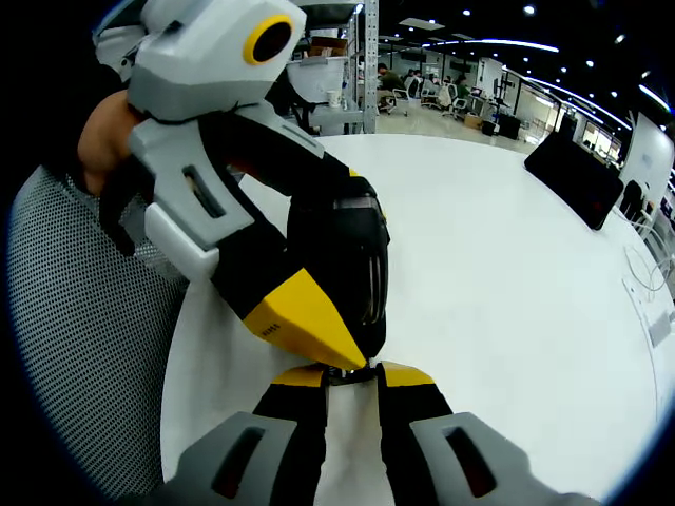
viewer distance to pixel (404, 125) ... 277 centimeters.
viewer distance to pixel (270, 334) ... 7 centimeters.
viewer distance to pixel (197, 348) ... 13 centimeters.
viewer distance to pixel (524, 367) ... 11 centimeters.
viewer distance to pixel (352, 349) ... 8 centimeters.
viewer distance to pixel (265, 342) ... 13 centimeters.
